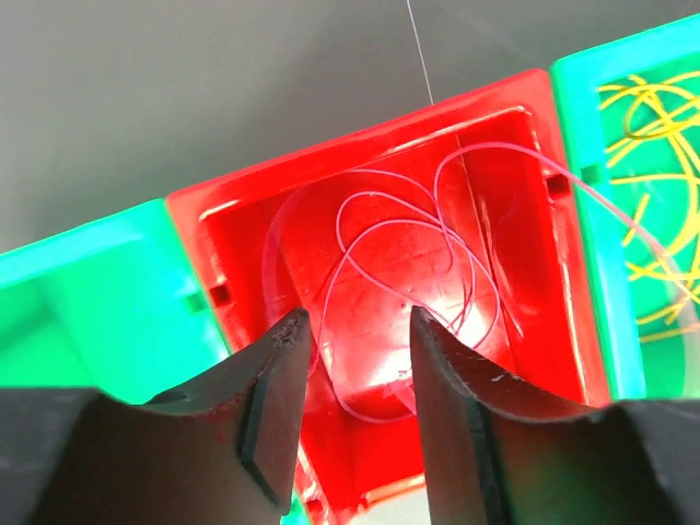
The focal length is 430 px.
Find the distance between the point at 660,82 and the camera.
Answer: It's 0.188 metres away.
How far does the point at 681,207 lie from the point of view of this shot?
Answer: Approximately 0.210 metres.
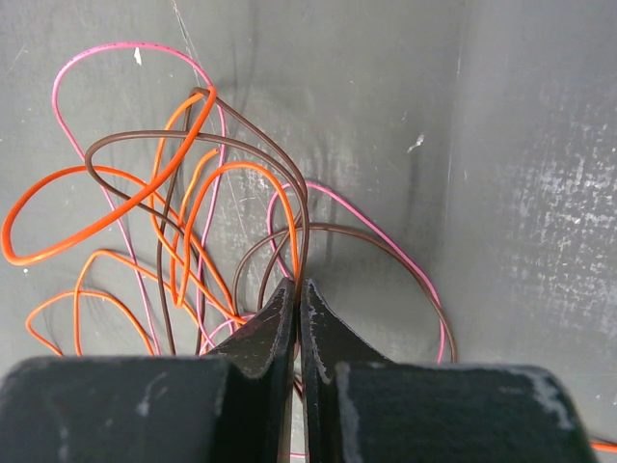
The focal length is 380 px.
Find the distance between the point at 332,353 and the camera.
Answer: It's 0.078 metres away.
How far does the point at 469,152 lie from the point of view of this shot?
Answer: Approximately 0.114 metres.
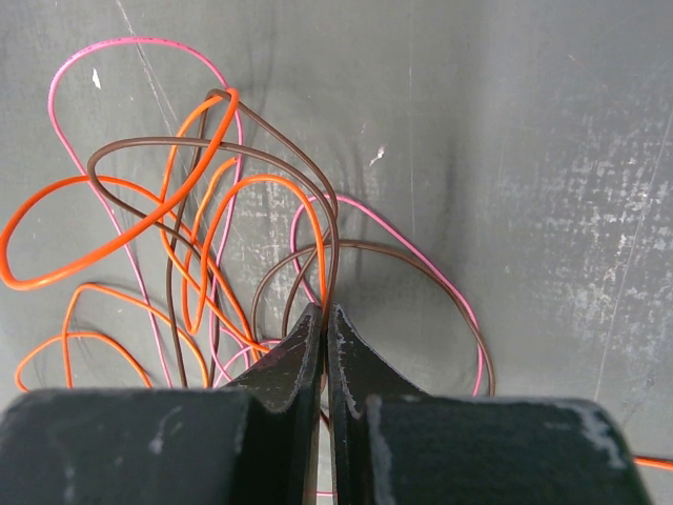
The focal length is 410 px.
Find the distance between the point at 65,291 and the camera.
Answer: It's 0.202 metres away.
How far does the point at 521,73 lie from the point of view of this shot?
Answer: Approximately 0.108 metres.
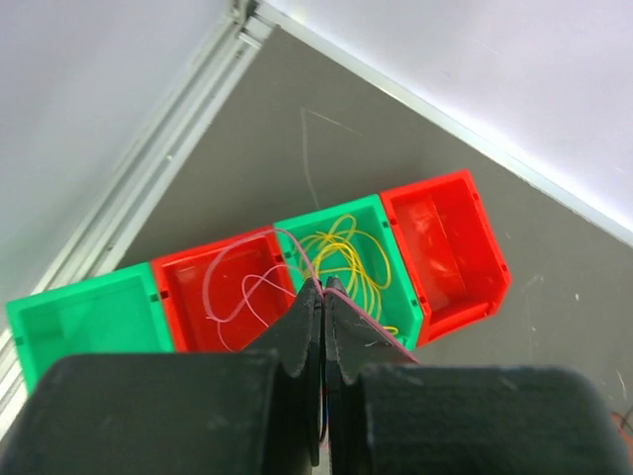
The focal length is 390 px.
Find the distance between the point at 209,84 and the camera.
Answer: It's 0.505 metres away.
How far does the point at 595,118 lie from the point of view of this shot?
Answer: Approximately 0.460 metres.
